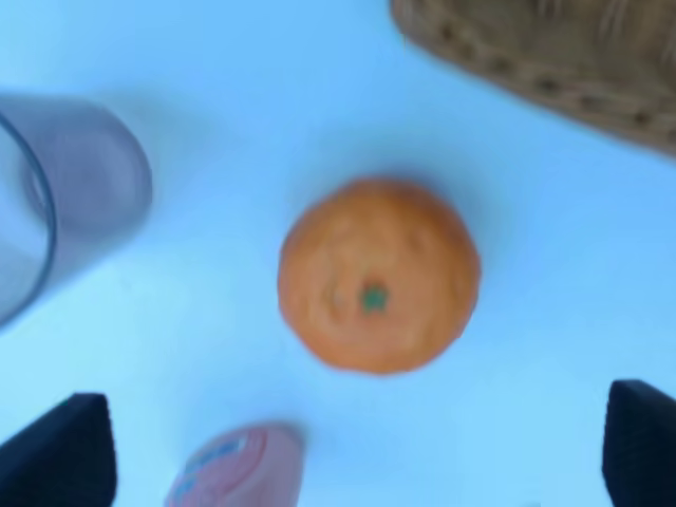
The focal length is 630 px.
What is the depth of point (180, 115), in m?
0.259
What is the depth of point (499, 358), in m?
0.279
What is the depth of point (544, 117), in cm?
26.1
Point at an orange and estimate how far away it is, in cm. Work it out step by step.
Pixel: (379, 275)
Endpoints: (298, 335), (460, 221)
Span in the image = sqrt((460 - 298)**2 + (335 - 221)**2) = 198 px
Physical span ~ 7.0 cm
Depth = focal length * physical span / span in the image = 630 * 7.0 / 198 = 22.3 cm
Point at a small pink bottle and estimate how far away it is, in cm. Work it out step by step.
Pixel: (238, 465)
Endpoints: (186, 464), (302, 464)
Span in the image = 302 - 186 = 116 px
Physical span ~ 4.8 cm
Depth = focal length * physical span / span in the image = 630 * 4.8 / 116 = 26.1 cm
